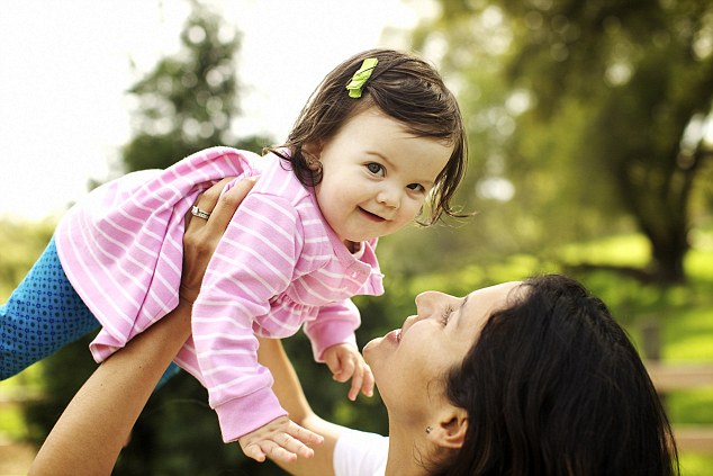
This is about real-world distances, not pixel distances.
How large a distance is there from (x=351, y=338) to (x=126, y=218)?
2.64ft

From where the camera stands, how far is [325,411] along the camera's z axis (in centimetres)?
404

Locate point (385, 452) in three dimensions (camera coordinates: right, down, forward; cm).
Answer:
(9, 65, 228)

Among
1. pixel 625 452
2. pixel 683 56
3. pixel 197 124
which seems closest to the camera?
pixel 625 452

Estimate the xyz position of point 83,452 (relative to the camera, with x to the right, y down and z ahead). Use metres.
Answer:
(-0.64, 0.51, 1.77)

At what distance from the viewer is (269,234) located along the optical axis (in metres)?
1.78

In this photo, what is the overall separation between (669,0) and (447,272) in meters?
7.16

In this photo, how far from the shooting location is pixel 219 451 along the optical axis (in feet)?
12.9

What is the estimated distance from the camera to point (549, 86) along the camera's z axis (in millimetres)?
14188

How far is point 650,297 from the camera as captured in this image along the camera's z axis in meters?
14.4

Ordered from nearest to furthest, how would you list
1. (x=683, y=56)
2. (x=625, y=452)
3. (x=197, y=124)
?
(x=625, y=452) < (x=197, y=124) < (x=683, y=56)

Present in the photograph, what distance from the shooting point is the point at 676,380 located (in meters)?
6.87

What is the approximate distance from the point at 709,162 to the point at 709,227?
432 cm

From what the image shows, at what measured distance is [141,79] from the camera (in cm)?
436

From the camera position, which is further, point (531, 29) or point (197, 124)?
point (531, 29)

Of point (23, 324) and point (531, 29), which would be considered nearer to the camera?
point (23, 324)

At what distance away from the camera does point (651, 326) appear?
24.5 ft

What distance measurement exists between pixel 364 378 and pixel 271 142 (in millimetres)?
2156

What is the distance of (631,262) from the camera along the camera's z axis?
52.2 feet

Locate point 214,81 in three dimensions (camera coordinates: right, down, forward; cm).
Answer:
(-85, -93, 446)

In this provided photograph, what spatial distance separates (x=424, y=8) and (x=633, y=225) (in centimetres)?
678

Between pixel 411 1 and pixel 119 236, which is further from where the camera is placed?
pixel 411 1

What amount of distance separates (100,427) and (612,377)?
120cm
